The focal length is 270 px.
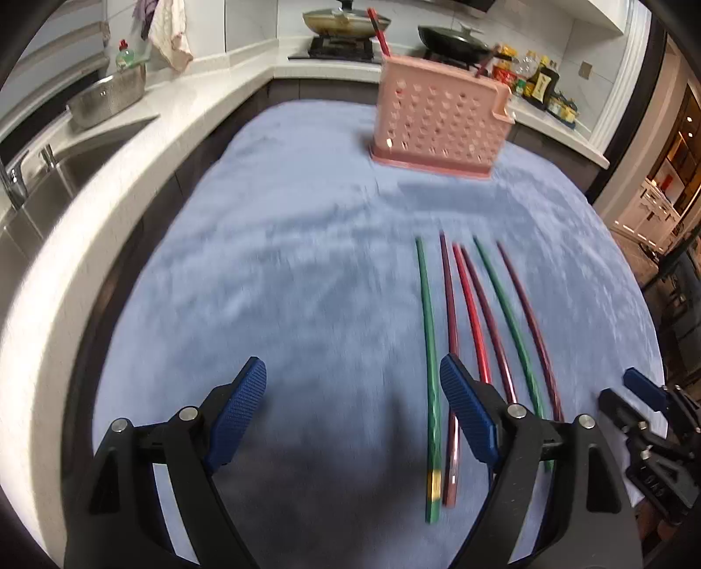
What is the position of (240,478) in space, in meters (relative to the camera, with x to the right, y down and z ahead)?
(-0.069, 0.122, 0.126)

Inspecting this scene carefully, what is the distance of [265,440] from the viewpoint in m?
0.143

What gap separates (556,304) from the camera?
22.2 cm

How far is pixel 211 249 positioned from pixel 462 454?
263mm

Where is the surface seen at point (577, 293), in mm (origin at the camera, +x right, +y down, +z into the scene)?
(265, 12, 232)

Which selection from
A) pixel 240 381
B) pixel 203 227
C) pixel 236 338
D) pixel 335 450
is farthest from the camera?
pixel 203 227

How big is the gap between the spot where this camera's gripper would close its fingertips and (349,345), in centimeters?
5.3

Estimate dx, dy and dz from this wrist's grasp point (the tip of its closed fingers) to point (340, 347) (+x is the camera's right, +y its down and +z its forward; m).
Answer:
(-0.007, 0.009, 0.051)

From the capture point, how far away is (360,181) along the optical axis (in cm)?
29.7

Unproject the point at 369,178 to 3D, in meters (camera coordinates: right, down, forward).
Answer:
(0.023, -0.125, 0.302)

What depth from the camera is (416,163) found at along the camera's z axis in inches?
12.98

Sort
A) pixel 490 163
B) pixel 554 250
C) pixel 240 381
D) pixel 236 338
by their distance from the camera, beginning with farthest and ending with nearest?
pixel 490 163 > pixel 554 250 > pixel 236 338 > pixel 240 381

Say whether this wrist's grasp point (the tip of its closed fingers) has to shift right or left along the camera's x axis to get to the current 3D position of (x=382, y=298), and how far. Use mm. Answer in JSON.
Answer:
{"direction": "right", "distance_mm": 25}

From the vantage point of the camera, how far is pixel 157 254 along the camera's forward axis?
219 millimetres

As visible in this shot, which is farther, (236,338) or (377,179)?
(377,179)

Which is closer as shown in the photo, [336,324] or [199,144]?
[336,324]

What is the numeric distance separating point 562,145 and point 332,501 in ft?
3.796

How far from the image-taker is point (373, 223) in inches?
10.09

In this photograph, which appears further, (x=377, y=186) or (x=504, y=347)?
(x=377, y=186)

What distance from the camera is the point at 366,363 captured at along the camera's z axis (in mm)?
178

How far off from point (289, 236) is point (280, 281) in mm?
51

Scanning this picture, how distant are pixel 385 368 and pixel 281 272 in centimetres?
11.0

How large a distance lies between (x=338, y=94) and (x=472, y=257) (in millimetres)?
669

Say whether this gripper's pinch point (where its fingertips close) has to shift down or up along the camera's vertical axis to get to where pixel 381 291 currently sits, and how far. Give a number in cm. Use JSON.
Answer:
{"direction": "up", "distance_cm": 2.9}

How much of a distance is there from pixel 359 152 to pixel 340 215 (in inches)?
5.55

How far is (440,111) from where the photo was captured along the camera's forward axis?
26.6 centimetres

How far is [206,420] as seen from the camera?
2.72 inches
